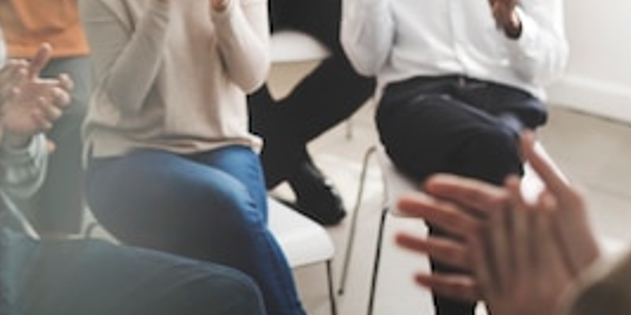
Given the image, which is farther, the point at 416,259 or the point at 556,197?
the point at 416,259

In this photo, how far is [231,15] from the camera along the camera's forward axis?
212 cm

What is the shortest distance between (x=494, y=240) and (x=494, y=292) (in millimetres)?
45

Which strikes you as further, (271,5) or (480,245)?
(271,5)

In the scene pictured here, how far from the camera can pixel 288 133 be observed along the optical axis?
2238mm

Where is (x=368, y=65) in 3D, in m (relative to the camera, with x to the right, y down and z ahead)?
(0.07, -0.12, 2.17)

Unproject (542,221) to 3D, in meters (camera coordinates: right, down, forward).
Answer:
(0.19, 0.05, 1.41)

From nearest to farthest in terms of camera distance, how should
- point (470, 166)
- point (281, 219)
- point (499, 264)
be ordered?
point (499, 264)
point (470, 166)
point (281, 219)

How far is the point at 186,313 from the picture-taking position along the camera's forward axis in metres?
2.19

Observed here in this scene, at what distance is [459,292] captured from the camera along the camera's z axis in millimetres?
1463

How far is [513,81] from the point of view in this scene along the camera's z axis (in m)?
2.08

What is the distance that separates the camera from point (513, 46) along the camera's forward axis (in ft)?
6.77

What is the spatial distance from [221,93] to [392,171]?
25cm

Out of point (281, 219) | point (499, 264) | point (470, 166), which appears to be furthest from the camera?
point (281, 219)

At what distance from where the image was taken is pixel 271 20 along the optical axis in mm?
2153

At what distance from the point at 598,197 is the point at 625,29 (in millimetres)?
232

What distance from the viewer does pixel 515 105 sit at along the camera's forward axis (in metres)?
2.07

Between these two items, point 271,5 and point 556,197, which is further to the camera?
point 271,5

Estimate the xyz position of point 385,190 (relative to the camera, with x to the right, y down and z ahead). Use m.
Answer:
(0.09, 0.04, 2.10)

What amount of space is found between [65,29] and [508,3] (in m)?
0.57

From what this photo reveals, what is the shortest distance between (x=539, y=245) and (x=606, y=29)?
0.62 meters

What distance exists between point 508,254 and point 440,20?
72 cm

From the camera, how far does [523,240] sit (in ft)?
4.59
